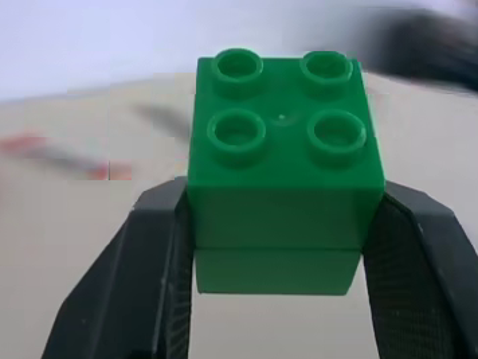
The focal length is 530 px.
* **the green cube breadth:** 0.03 meters
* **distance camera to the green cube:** 0.09 meters
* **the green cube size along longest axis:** 0.05 meters
